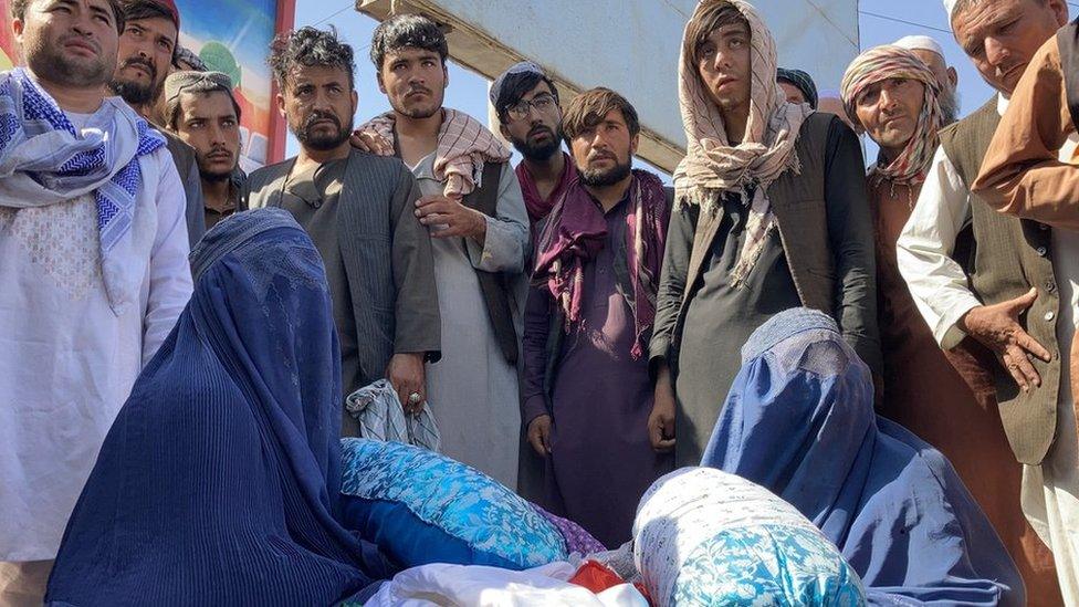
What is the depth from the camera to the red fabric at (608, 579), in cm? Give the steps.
Edge pixels: (574, 571), (653, 606)
True size across the view ≈ 14.8 cm
Size in the image = √((653 − 574)² + (606 − 571)²) = 86 px
Focal length ≈ 1130 px
Depth = focal length × true size ÷ size in the image = 1130 × 14.8 ÷ 86 = 194.5 cm
